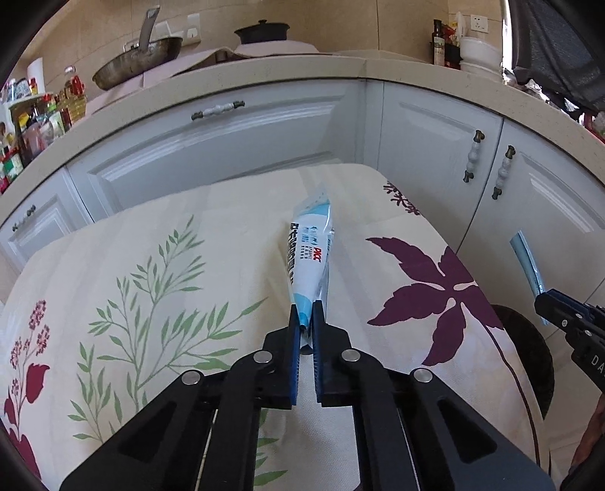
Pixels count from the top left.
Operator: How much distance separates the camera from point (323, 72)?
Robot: Approx. 43.8cm
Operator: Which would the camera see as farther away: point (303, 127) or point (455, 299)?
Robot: Point (303, 127)
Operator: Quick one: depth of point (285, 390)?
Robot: Approx. 6.6cm
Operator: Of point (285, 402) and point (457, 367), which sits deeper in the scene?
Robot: Point (457, 367)
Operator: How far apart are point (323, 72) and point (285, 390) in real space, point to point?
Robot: Approx. 61.5cm
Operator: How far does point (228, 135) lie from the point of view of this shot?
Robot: Approx. 46.3cm
